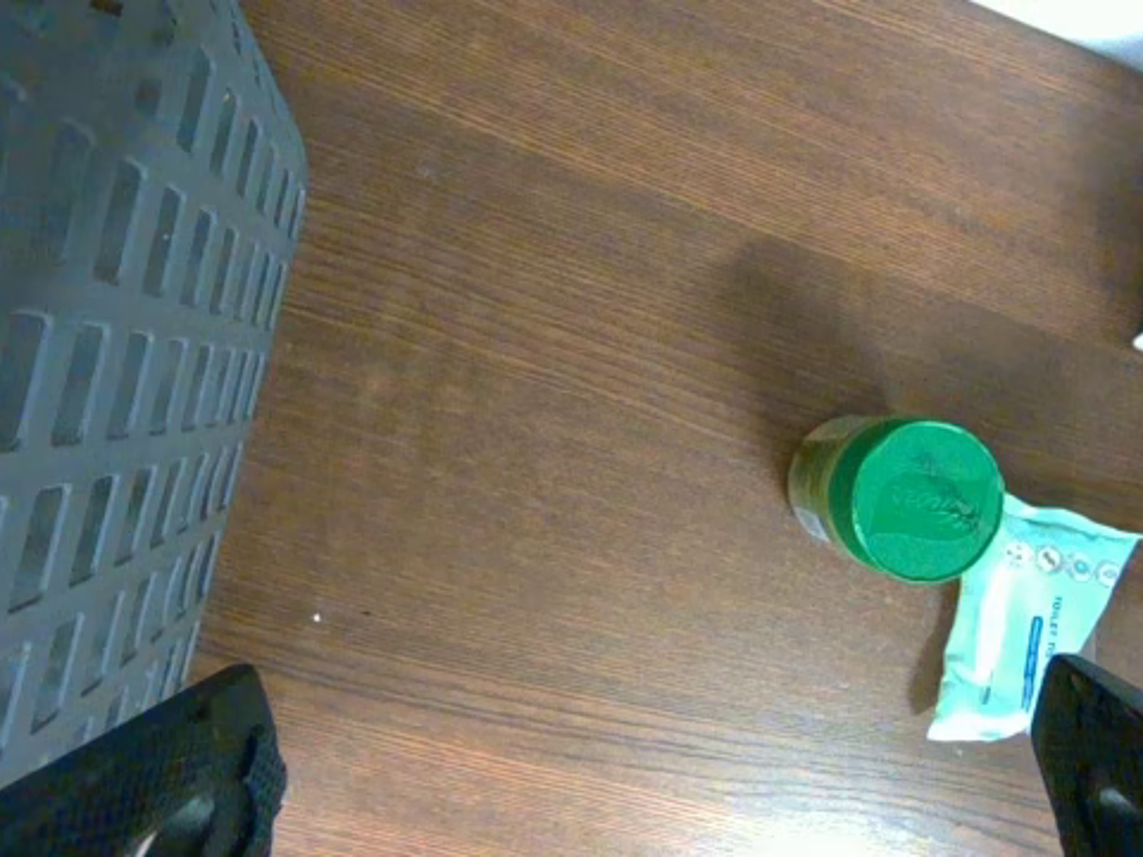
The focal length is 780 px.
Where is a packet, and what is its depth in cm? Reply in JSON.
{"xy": [1034, 591], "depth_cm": 38.4}
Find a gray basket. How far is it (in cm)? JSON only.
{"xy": [103, 165], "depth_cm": 16.0}
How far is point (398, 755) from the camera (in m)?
0.363
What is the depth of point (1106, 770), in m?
0.079
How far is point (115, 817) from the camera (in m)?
0.071
